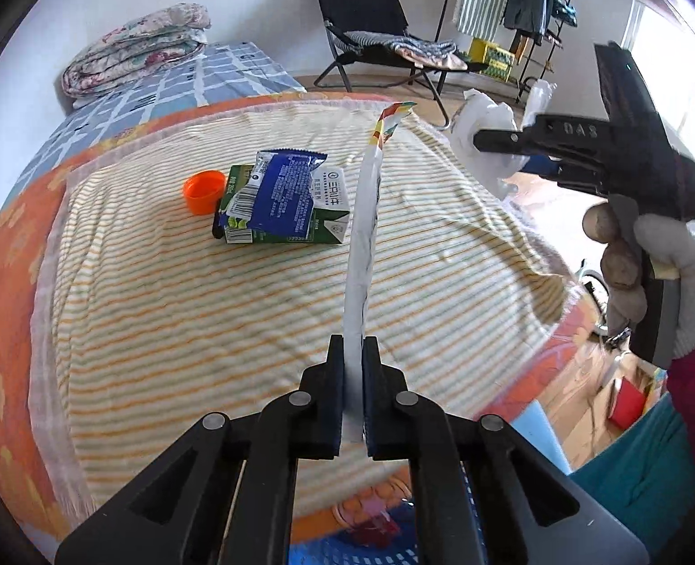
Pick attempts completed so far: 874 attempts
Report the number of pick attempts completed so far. 874 attempts
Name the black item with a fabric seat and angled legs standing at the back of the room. A folding chair
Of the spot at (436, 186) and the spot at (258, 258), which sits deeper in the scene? The spot at (436, 186)
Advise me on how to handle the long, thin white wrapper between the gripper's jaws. Hold it with light, steady pressure so that it doesn't crumple or slip.
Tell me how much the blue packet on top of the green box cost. I can't tell what the blue packet cost from a photo.
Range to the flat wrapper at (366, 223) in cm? ~11.5 cm
